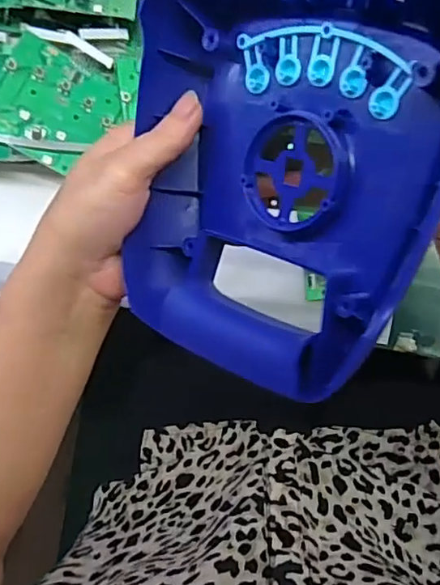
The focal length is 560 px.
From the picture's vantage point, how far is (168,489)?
469 millimetres

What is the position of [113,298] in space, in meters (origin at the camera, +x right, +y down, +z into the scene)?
(-0.053, 0.005, 0.320)

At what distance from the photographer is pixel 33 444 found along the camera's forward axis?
0.34m

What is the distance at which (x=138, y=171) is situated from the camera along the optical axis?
0.937 ft

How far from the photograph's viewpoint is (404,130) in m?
0.23

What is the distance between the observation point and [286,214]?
0.895 ft

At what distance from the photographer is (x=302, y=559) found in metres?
0.31

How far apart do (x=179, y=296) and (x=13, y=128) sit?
21.4 cm

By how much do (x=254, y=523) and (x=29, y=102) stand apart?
1.078 feet

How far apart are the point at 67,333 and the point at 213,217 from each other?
99mm

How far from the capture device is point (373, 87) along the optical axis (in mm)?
242

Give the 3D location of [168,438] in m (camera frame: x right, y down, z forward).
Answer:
(-0.042, 0.139, 0.530)

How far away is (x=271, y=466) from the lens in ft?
1.38

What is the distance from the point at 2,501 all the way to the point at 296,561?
168 mm

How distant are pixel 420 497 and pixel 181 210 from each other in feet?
1.02

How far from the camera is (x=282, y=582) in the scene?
0.28 metres

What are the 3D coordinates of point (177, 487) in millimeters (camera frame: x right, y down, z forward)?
(-30, 163, 466)
